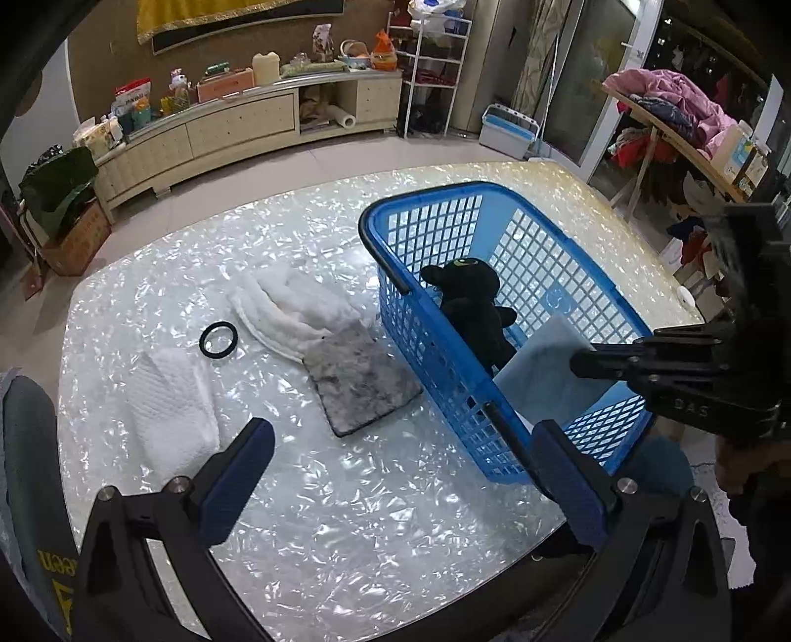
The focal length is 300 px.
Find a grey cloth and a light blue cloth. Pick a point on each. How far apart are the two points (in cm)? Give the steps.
Grey cloth: at (361, 384), depth ≈ 27.7 cm
Light blue cloth: at (539, 384), depth ≈ 20.2 cm
Gap across the image ≈ 13.8 cm
Depth gap = 27.7 - 20.2 = 7.5 cm
Distance = √(gap across the image² + depth gap²) = √(13.8² + 7.5²) = 15.7 cm
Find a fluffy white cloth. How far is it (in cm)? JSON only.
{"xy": [281, 304], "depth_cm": 30.0}
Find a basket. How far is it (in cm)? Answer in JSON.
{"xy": [435, 226], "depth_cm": 28.1}
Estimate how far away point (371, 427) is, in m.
0.27
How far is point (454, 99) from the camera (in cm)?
144.8
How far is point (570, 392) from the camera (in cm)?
19.0
